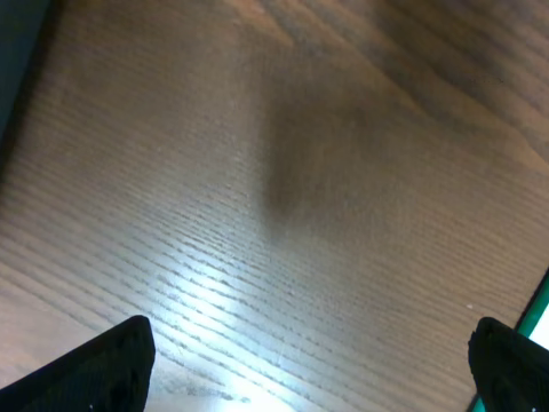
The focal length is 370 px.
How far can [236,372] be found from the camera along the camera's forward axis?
20.8cm

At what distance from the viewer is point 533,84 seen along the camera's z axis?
183 mm

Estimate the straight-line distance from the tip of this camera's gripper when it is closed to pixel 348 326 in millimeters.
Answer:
115

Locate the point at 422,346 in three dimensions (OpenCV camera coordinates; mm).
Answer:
(82, 78, 198)

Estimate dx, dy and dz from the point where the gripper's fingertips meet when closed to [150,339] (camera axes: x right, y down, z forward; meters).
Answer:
(-0.041, 0.002, 0.008)

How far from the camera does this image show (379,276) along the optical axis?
0.20 meters

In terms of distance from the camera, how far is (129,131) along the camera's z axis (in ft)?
0.66

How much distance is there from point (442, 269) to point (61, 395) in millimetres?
180

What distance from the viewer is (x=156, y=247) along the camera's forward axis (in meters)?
0.20

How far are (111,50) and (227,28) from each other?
6.0 centimetres

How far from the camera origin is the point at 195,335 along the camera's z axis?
20.7 centimetres

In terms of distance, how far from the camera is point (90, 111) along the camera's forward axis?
0.659ft

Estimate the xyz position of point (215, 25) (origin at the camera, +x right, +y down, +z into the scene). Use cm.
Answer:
(-3.0, -9.2, 19.3)

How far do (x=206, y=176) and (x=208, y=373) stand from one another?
108 mm

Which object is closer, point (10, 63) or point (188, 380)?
point (10, 63)

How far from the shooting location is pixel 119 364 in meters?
0.09

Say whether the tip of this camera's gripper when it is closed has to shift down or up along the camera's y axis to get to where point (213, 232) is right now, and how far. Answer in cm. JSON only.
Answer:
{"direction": "up", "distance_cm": 2.0}

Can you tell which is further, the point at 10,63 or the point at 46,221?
the point at 46,221

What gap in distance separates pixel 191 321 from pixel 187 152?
0.298ft

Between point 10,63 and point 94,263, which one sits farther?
point 94,263

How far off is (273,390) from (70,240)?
137mm

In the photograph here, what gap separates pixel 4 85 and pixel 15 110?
0.02m

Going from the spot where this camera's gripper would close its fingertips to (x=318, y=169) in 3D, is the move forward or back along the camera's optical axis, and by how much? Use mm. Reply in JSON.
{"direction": "forward", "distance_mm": 100}

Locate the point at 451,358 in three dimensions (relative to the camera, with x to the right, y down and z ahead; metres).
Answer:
(0.099, 0.085, 0.198)

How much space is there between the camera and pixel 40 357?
0.21 m
